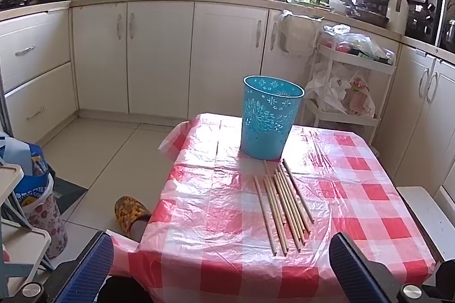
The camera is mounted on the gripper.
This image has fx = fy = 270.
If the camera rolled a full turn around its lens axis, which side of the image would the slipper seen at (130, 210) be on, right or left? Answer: Left.
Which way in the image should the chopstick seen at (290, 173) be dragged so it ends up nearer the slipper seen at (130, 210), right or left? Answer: Left.
